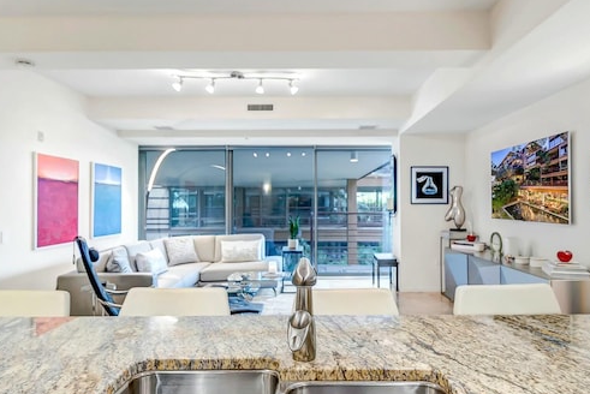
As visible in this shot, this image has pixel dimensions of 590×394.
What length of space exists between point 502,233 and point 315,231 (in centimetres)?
307

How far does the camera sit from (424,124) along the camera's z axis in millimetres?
4634

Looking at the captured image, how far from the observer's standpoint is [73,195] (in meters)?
4.60

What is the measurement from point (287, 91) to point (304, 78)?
0.57 metres

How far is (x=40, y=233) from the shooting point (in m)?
3.98

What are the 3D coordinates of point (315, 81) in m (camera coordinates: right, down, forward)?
(0.23, -1.29, 4.20)

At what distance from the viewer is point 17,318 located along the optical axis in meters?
1.45

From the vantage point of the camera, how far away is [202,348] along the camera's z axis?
3.67 ft

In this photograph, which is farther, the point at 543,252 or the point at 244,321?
the point at 543,252

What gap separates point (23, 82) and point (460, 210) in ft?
17.3

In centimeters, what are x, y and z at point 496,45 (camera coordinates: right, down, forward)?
(137, -103, 252)

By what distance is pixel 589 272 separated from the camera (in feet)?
9.28

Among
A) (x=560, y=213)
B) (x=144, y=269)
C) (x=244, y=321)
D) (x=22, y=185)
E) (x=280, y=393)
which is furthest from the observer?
(x=144, y=269)

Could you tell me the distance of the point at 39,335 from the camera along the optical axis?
125 cm

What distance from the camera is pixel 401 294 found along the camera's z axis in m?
5.17

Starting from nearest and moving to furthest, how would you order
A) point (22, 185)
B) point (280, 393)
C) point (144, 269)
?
point (280, 393)
point (22, 185)
point (144, 269)

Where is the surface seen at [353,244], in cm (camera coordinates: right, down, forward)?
(104, 84, 657)

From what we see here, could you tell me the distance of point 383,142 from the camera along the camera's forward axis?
6068 millimetres

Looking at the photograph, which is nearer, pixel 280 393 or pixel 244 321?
pixel 280 393

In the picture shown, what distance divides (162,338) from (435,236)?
4.77 metres

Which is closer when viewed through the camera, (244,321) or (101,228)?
(244,321)

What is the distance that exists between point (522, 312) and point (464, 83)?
2137 mm

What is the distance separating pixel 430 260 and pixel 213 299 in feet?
14.1
